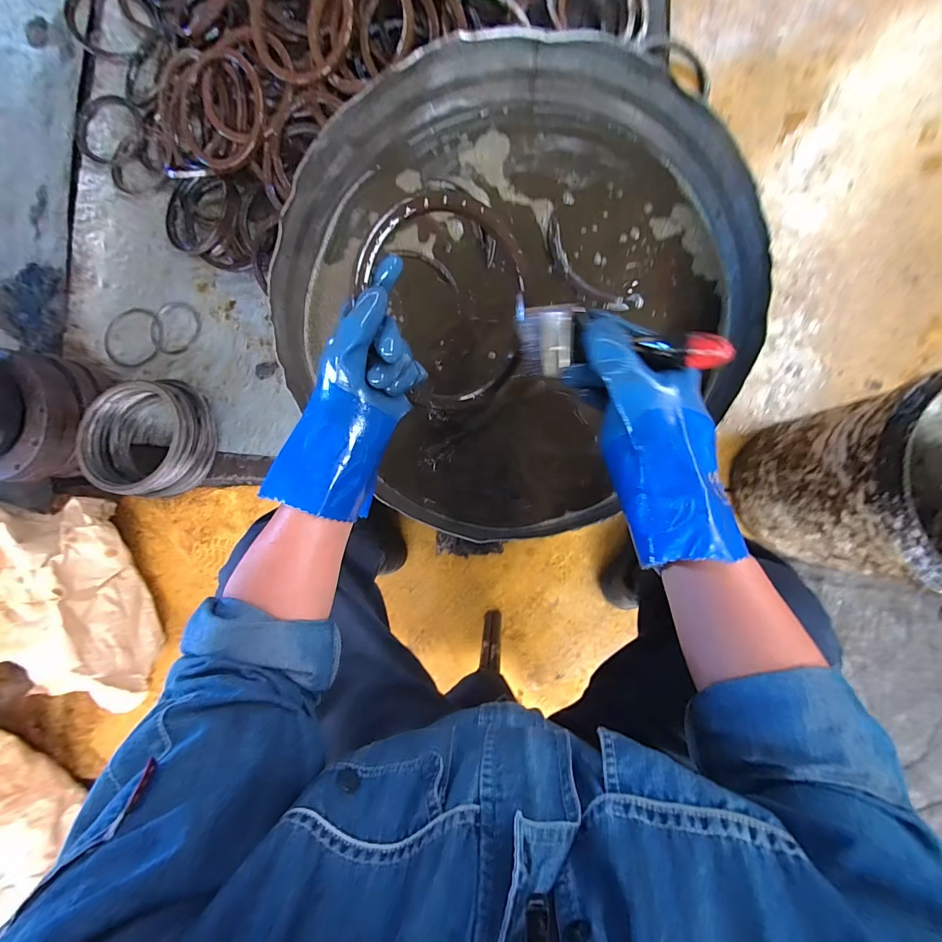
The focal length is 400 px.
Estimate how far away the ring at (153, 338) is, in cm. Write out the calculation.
Endpoints: (134, 307), (134, 369)
Actual size ~ 13.3 cm
Size in pixels = 369 - 307 = 62 px
Depth = focal length * actual size / size in pixels = 400 * 13.3 / 62 = 85.8 cm
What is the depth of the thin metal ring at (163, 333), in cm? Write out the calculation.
Endpoints: (178, 301), (178, 355)
Actual size ~ 11.5 cm
Size in pixels = 355 - 301 = 54 px
Depth = focal length * actual size / size in pixels = 400 * 11.5 / 54 = 85.2 cm
